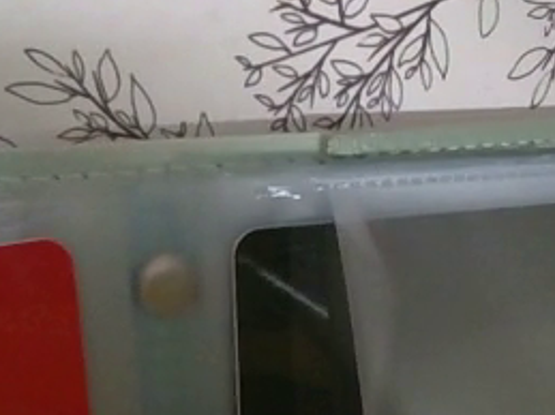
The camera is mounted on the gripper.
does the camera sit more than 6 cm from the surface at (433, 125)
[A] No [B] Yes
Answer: B
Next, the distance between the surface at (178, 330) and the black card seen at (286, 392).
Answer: 1.5 cm.
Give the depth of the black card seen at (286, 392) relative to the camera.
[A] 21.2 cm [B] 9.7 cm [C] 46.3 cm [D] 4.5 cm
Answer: B
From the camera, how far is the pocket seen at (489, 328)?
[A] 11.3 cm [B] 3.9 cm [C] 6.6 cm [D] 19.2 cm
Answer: A
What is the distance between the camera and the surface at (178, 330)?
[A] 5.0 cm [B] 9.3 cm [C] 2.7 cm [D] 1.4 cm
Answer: B
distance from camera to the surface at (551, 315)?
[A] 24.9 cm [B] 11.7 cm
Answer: B
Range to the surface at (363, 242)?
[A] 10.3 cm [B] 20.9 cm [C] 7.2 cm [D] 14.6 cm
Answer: A
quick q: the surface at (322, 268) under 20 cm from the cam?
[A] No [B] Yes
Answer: B
